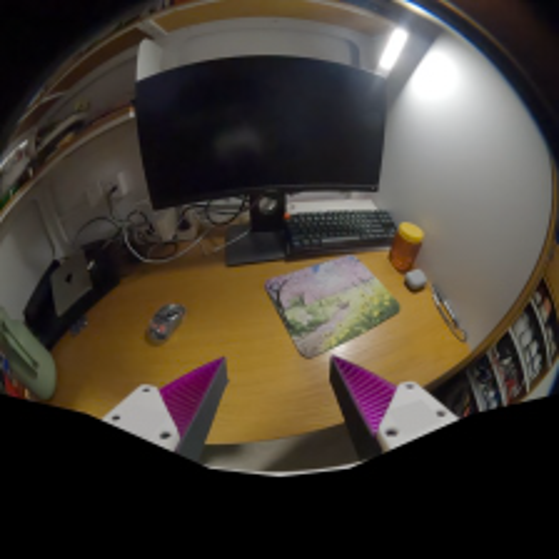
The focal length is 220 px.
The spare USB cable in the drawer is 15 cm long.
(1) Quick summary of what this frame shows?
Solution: A two-jawed gripper with magenta ribbed pads reaches toward a desk holding a dark monitor, a keyboard, a mouse, a floral mat and an orange jar with a yellow lid.
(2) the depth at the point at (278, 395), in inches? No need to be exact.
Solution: 13 inches
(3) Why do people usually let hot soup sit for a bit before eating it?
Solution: So it cools down enough not to burn their mouth.
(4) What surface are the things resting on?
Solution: They're on a wood-finish desk.
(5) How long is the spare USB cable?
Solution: The spare USB cable is 15 cm long.
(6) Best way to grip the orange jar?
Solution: Upright, gently around its sides.
